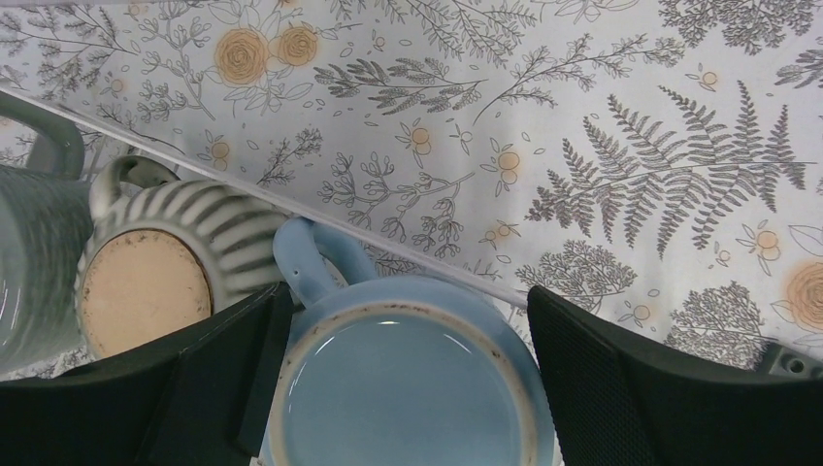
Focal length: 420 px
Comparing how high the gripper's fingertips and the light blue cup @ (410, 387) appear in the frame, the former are higher.
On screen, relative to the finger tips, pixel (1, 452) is lower.
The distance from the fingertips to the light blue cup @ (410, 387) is 1.3 inches.
